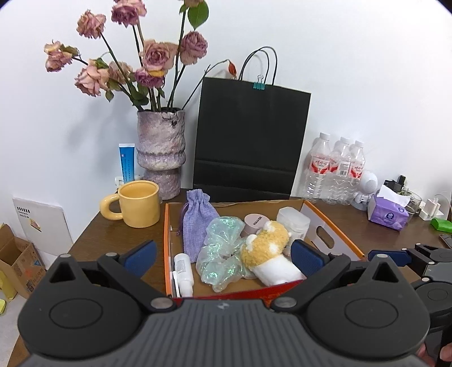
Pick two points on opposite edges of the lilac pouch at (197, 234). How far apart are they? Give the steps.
True span ≈ 13.5 cm
Edge pixels: (193, 262), (204, 193)
Span in pixels = √((204 − 193)² + (262 − 193)²) = 70 px
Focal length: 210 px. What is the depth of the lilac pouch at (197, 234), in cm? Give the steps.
Depth = focal length × true span ÷ span in pixels = 210 × 13.5 ÷ 70 = 40.5 cm
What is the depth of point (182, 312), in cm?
5.4
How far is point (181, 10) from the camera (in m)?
0.262
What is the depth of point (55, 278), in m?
0.063
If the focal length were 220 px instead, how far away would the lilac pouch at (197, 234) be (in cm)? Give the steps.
Depth = focal length × true span ÷ span in pixels = 220 × 13.5 ÷ 70 = 42.4 cm
